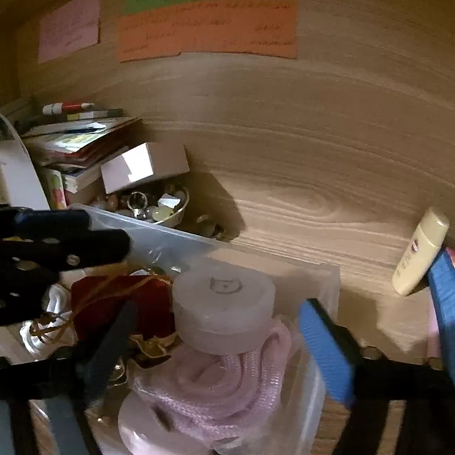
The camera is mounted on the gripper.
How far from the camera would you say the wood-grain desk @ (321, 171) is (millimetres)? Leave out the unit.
234
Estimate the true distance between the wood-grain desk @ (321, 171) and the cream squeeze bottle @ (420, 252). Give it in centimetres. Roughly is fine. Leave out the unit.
13
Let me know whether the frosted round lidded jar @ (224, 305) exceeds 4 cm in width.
yes
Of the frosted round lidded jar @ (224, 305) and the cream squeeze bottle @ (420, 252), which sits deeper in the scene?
cream squeeze bottle
